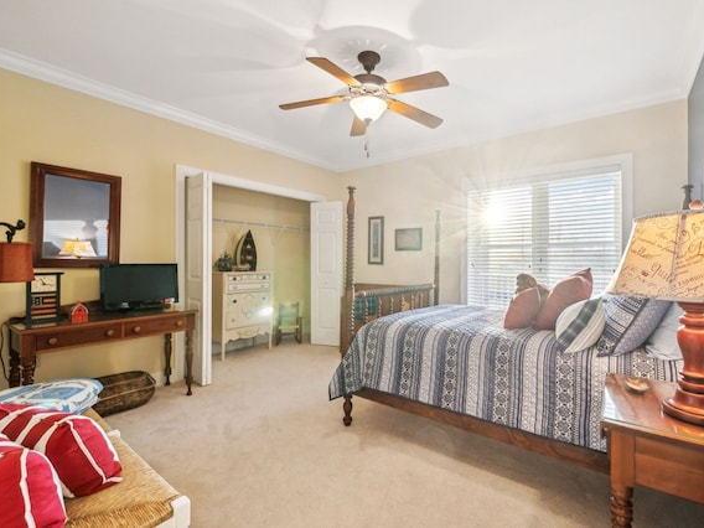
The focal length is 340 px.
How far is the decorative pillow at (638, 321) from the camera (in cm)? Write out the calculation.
Opposite edges: (603, 304), (672, 304)
True size ≈ 33.0 cm
Apparent size = 672 - 603 = 69 px
Distance = focal length × true size / apparent size = 340 × 33.0 / 69 = 162.6 cm
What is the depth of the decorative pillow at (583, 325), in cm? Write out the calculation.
Opposite edges: (580, 301), (580, 351)
True size ≈ 25.4 cm
Apparent size = 351 - 301 = 50 px
Distance = focal length × true size / apparent size = 340 × 25.4 / 50 = 172.7 cm
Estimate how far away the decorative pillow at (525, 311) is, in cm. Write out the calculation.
Opposite edges: (534, 287), (515, 329)
True size ≈ 29.2 cm
Apparent size = √((534 - 515)² + (329 - 287)²) = 46 px
Distance = focal length × true size / apparent size = 340 × 29.2 / 46 = 215.8 cm
